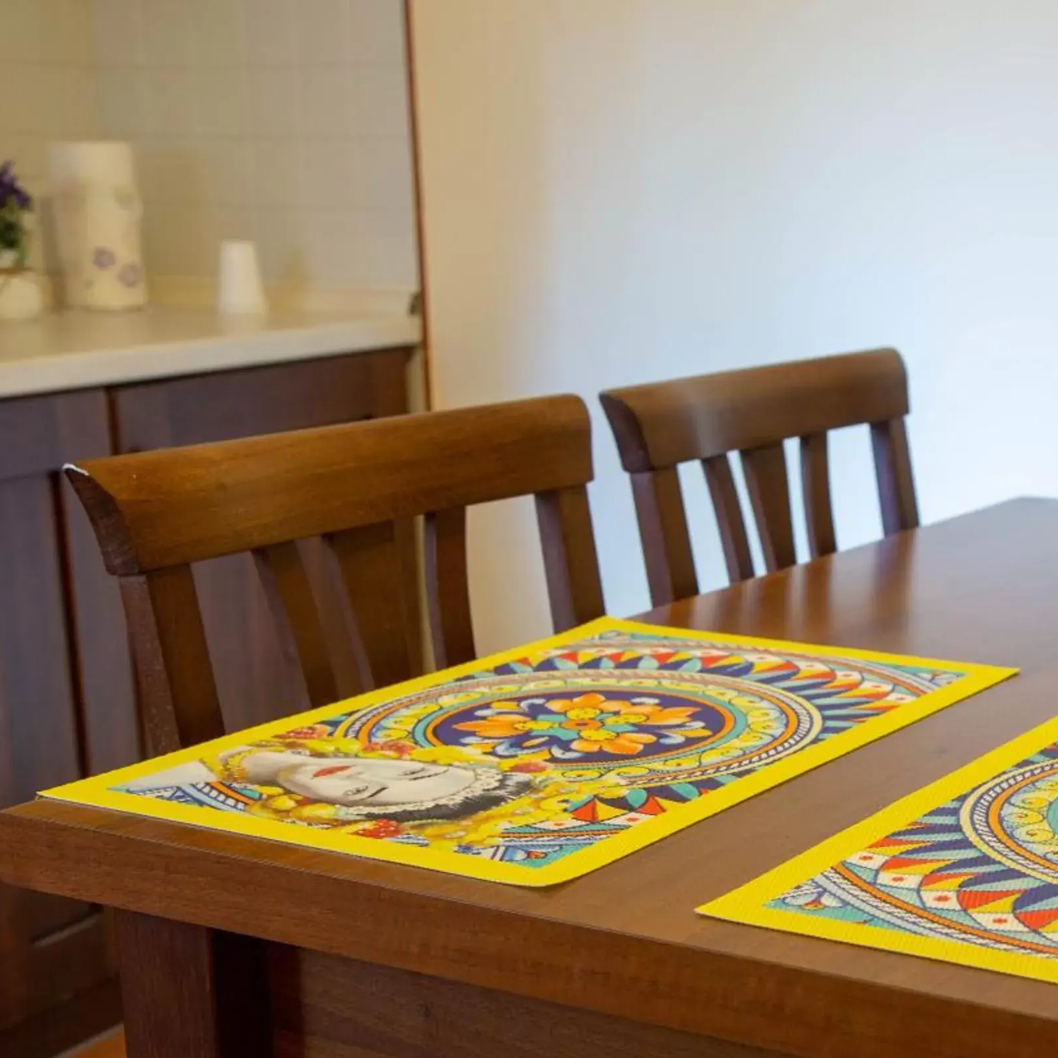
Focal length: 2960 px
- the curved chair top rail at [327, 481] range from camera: 6.1 ft.
